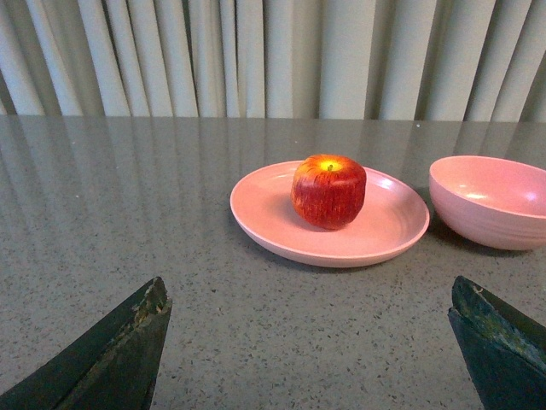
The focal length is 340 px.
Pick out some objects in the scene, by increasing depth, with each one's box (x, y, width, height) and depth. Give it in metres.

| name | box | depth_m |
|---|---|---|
| red apple | [291, 155, 76, 75] | 0.298 |
| pink plate | [230, 161, 199, 106] | 0.355 |
| pink bowl | [429, 155, 117, 95] | 0.370 |
| white curtain | [0, 0, 546, 122] | 0.680 |

